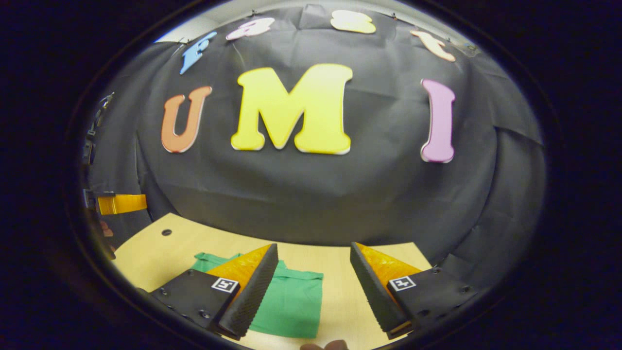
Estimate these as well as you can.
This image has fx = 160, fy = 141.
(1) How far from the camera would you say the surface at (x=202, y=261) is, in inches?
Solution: 12.8 inches.
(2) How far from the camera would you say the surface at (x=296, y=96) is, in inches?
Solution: 14.7 inches.
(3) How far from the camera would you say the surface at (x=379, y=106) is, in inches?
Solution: 14.1 inches.
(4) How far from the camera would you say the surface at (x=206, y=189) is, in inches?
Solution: 18.0 inches.
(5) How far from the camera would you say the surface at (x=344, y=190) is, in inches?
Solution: 16.7 inches.
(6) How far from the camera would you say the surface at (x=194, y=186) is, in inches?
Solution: 17.7 inches.
